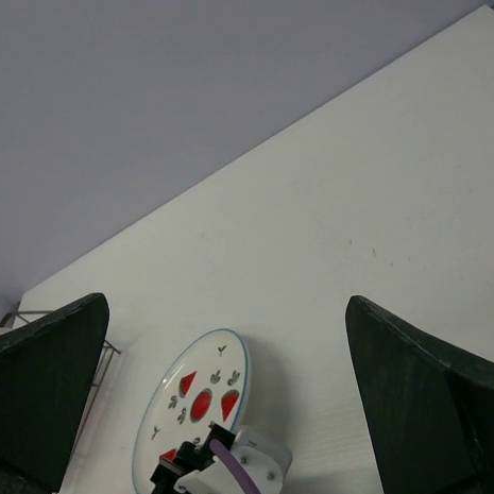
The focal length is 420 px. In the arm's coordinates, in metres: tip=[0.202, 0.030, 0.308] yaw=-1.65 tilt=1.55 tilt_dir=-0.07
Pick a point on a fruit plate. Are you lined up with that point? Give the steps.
Fruit plate: at (202, 390)
Spot straight below the gripper: (455, 462)
Offset right in the image ≈ -0.264 m
Offset up in the image ≈ 0.114 m
Image right, in the arm's axes = (cos(yaw), sin(yaw)) = (cos(-1.65), sin(-1.65)) = (-0.079, -0.997)
Image up, in the arm's axes = (-sin(yaw), cos(yaw)) = (0.997, -0.079)
Move = offset right * image right + offset up * image up = -0.264 * (-0.079, -0.997) + 0.114 * (0.997, -0.079) = (0.135, 0.254) m
New position = tip + move = (0.202, 0.030) + (0.135, 0.254) = (0.337, 0.284) m
Length of the move = sqrt(0.135^2 + 0.254^2) = 0.288 m
Lined up (within 0.02 m)? 0.288 >= 0.02, so no
